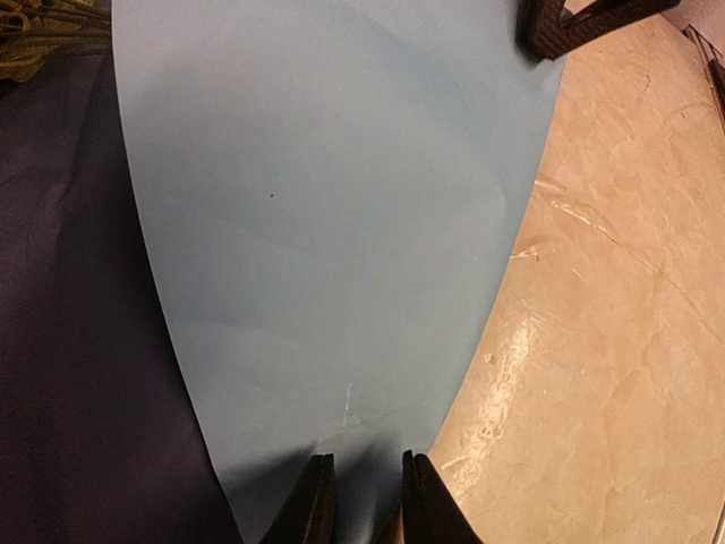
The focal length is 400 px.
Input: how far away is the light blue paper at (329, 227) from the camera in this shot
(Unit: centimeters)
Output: Around 11.8 centimeters.
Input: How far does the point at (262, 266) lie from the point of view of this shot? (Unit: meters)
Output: Around 0.110 meters.
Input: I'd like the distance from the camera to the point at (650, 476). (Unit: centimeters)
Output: Around 11.0 centimeters.
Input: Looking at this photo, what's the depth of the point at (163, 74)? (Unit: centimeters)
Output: Around 12.7 centimeters.
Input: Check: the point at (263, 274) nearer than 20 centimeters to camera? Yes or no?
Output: Yes.
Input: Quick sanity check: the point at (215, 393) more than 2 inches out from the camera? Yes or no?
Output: Yes.
